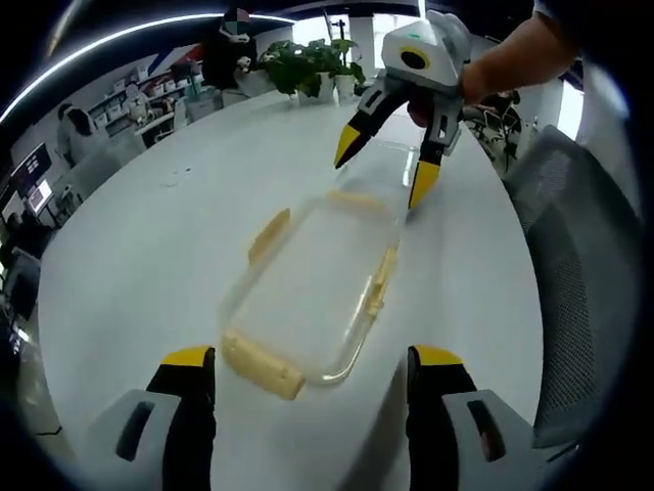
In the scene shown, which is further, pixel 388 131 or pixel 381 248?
pixel 388 131

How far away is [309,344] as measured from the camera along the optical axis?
14.3 centimetres

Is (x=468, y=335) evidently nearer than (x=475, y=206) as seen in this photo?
Yes

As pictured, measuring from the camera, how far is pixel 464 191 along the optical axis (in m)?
0.258

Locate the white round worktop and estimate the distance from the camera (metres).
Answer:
(143, 246), 0.228 metres

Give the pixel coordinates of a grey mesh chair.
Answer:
(582, 266)

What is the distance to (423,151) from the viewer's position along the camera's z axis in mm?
175

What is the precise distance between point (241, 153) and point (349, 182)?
0.245m

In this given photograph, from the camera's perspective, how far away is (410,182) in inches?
10.72

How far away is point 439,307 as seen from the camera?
15.2 centimetres

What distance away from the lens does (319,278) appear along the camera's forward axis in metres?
0.179

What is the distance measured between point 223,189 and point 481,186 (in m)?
0.407

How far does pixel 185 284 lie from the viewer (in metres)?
0.182

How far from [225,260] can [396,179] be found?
0.785 feet

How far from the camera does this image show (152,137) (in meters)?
2.243

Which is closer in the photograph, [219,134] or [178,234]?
[178,234]

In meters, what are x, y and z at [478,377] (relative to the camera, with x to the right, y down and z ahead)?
(0.118, 0.097, 0.107)

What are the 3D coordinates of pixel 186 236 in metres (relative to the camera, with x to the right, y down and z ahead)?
(-0.165, -0.013, 0.229)

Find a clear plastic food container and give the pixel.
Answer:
(312, 292)

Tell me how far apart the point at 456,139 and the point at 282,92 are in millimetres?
756
